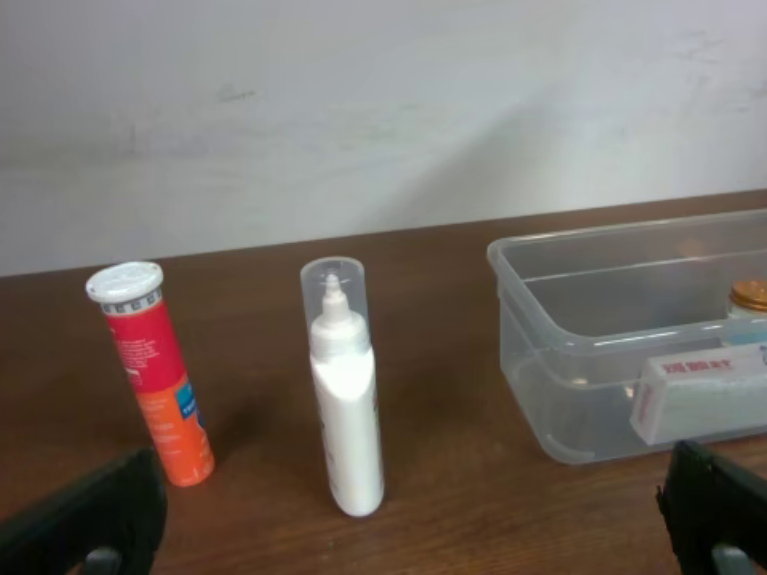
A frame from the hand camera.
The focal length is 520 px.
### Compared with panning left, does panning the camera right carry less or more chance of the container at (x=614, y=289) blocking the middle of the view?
more

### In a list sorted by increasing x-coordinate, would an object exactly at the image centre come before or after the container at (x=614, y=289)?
before

